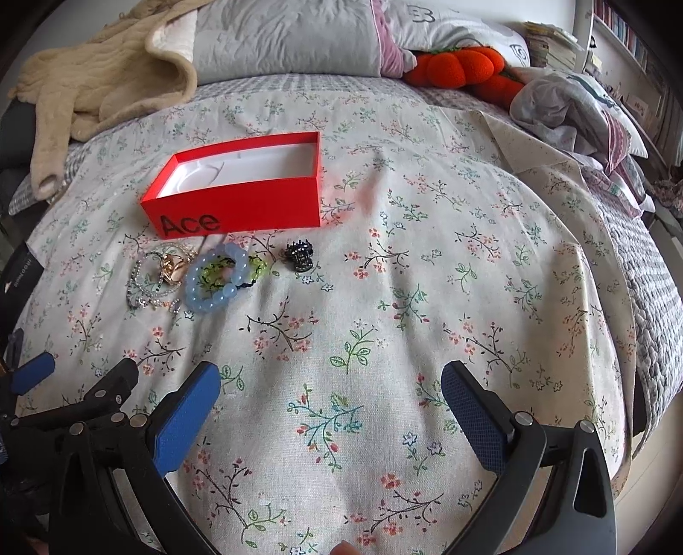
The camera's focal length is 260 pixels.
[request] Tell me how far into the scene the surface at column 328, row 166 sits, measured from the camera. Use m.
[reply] 0.301 m
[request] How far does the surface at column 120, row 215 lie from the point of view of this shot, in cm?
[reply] 26.2 cm
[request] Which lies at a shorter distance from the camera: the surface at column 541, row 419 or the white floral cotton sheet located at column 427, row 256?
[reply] The surface at column 541, row 419
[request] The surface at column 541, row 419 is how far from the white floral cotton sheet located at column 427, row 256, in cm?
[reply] 17.6 cm
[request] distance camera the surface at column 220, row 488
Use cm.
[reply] 11.0 cm
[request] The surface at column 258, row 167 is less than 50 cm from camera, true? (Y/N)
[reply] Y
